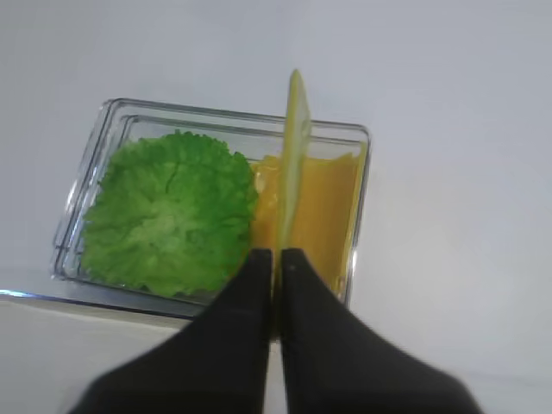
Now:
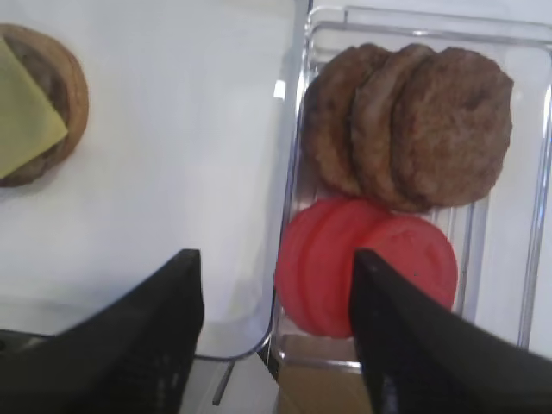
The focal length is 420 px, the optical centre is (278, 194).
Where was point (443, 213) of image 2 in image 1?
out of view
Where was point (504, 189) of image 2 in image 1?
out of view
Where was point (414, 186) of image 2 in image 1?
out of view
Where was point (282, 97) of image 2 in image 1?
out of view
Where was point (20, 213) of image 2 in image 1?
out of view
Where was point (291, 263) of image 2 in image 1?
out of view
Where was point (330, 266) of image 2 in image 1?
out of view
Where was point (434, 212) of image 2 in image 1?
out of view
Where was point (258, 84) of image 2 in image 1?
out of view
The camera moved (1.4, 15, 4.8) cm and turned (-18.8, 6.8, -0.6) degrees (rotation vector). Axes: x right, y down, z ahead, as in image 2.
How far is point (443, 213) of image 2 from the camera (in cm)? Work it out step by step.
In image 1: out of view, so can't triangulate
Depth by eye ≈ 26.9 cm
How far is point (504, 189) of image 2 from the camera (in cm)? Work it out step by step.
In image 1: out of view, so can't triangulate
Depth by eye ≈ 26.8 cm
